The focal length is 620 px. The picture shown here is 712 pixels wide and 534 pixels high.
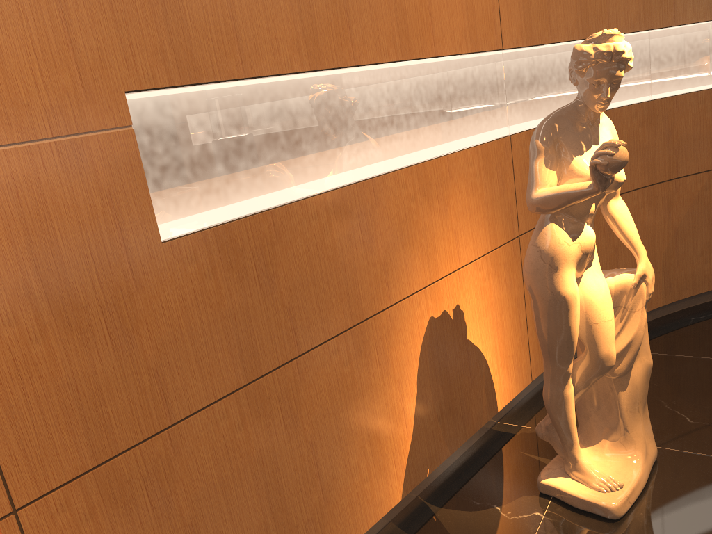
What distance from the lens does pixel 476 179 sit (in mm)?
2840

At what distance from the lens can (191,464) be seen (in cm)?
182

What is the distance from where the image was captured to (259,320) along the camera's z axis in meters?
1.97

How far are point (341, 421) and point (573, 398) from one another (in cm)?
97

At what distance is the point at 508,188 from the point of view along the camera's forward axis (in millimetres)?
3059

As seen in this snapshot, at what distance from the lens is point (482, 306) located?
9.71 ft

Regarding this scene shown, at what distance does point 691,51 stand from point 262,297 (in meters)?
3.29

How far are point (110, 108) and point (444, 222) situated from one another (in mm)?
1515

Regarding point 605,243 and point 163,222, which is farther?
point 605,243

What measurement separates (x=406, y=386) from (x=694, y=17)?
2958 millimetres

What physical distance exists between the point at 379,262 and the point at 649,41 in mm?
2448

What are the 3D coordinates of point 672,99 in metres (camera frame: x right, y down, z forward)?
(1.94, -1.03, 3.79)

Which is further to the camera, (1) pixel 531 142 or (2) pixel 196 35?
(1) pixel 531 142

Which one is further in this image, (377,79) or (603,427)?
(603,427)

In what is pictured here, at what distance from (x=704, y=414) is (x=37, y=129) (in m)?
3.10

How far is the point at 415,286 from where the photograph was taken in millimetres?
2557

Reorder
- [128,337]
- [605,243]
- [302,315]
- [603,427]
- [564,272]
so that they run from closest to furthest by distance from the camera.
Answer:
[128,337]
[302,315]
[564,272]
[603,427]
[605,243]

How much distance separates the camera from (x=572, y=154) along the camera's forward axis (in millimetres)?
2193

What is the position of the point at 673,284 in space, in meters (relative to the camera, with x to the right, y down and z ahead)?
(2.11, 0.12, 4.10)

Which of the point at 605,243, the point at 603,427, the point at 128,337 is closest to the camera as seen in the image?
the point at 128,337

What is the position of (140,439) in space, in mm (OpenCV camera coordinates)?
(-592, 473, 1696)

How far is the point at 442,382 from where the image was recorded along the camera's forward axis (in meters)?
2.75

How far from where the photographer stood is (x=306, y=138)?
2.07 metres
